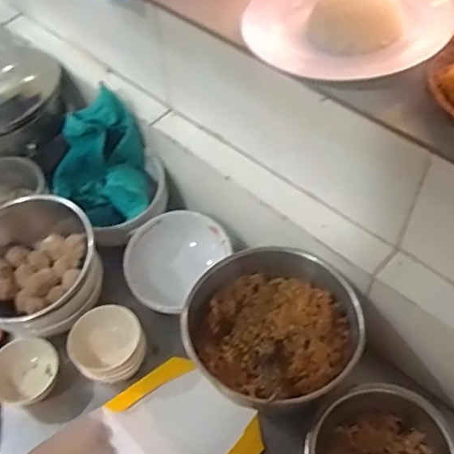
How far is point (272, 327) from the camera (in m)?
0.64
